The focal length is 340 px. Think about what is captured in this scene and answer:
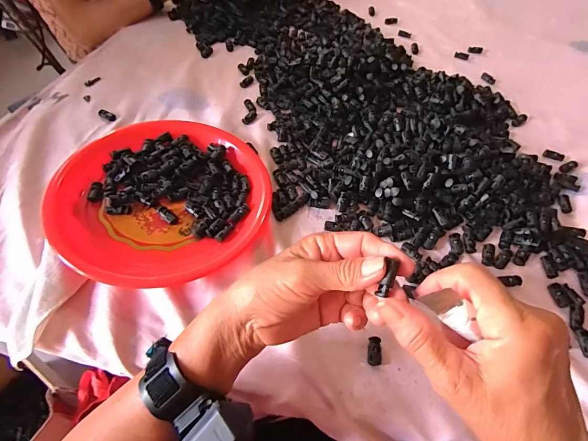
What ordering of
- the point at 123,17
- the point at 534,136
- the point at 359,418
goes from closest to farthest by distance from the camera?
the point at 359,418 < the point at 534,136 < the point at 123,17

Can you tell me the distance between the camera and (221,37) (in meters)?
0.674

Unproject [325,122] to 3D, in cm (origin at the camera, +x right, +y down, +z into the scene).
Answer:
(4.9, -15.0, 52.6)

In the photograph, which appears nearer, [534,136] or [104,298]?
[104,298]

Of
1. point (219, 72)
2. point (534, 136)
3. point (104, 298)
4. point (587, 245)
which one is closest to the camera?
point (104, 298)

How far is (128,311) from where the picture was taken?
0.363m

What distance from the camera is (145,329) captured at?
14.23 inches

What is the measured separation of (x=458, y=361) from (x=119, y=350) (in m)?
0.310

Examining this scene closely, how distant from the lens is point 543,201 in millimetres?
452

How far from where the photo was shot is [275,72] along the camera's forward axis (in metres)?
0.593

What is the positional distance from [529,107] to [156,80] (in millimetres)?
640

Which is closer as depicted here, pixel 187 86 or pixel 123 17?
pixel 187 86

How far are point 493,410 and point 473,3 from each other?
873mm

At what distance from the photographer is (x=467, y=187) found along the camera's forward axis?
1.457ft

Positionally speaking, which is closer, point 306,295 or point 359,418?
point 306,295

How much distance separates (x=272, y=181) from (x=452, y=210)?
0.237 meters

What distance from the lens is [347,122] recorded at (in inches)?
20.95

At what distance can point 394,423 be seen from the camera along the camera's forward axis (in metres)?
0.318

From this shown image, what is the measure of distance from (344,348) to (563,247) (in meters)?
0.305

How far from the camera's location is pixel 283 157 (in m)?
0.497

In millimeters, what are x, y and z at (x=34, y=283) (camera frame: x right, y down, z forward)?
(-271, 66, 360)

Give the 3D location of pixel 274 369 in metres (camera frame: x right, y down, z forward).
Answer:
(-0.019, 0.149, 0.342)

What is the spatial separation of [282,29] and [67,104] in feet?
1.382
